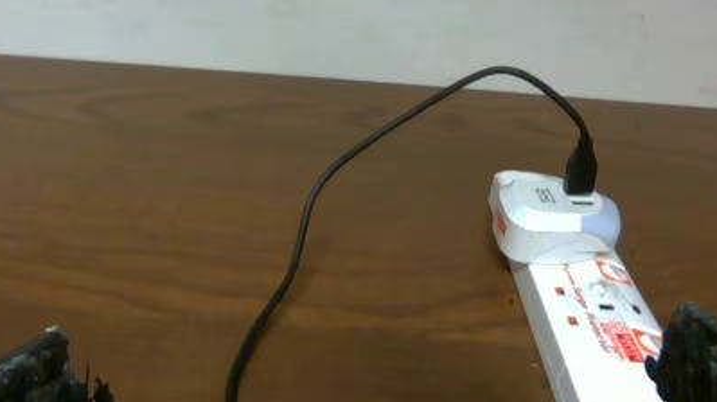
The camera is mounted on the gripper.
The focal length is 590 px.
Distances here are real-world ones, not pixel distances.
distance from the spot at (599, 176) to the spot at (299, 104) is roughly 27.8cm
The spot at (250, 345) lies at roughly 31.4cm from the camera.
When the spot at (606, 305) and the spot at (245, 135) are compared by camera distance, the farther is the spot at (245, 135).
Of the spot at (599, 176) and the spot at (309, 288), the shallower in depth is the spot at (309, 288).
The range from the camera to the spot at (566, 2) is 56.9cm.
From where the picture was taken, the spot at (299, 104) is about 55.9cm away.
